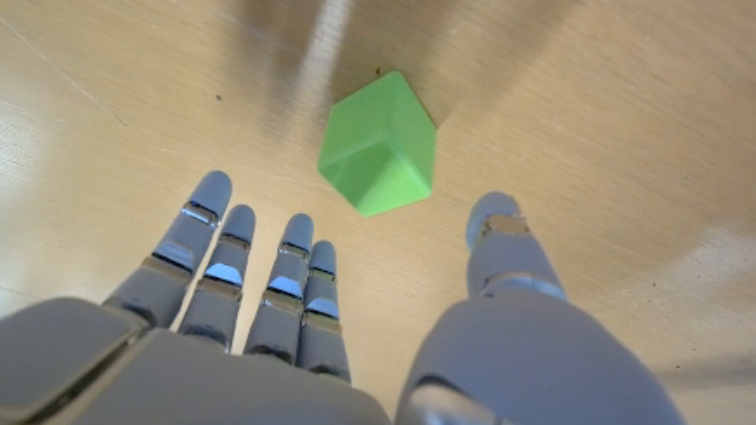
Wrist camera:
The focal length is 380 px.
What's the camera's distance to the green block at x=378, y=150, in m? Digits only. 0.164
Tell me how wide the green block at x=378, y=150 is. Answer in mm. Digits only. 58
